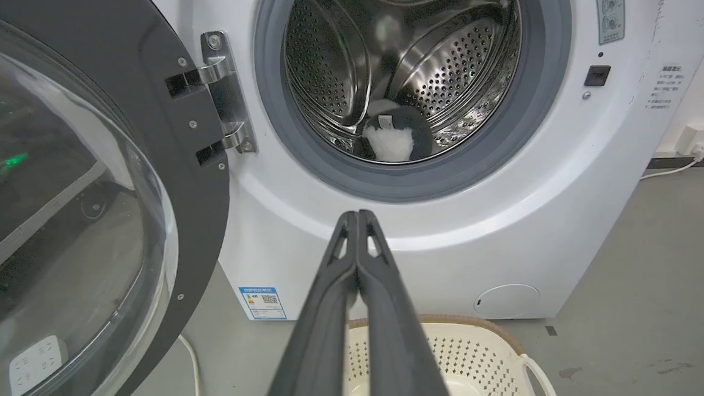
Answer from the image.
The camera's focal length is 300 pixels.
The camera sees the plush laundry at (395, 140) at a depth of 0.565 m.
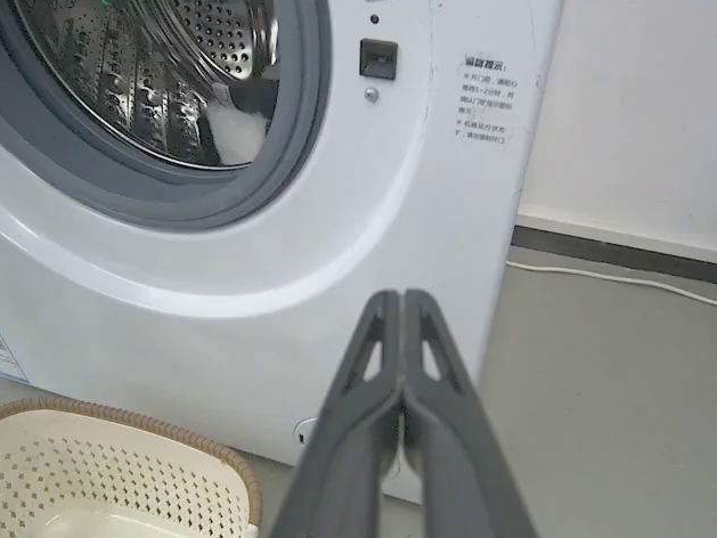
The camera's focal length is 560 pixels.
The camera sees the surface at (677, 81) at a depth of 0.740 m.
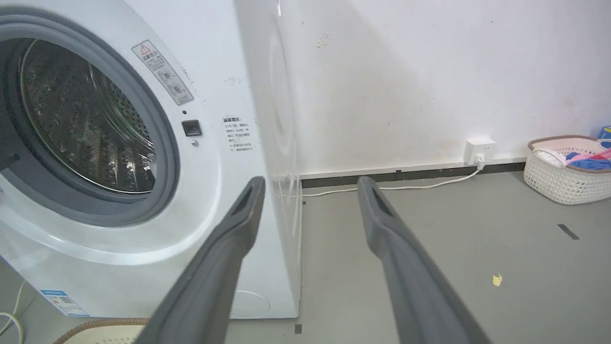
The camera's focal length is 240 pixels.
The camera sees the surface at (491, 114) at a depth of 0.817 m.
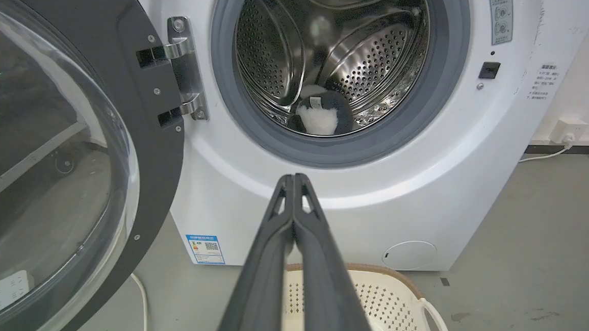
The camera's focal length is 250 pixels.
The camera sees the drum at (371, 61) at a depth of 0.695 m.
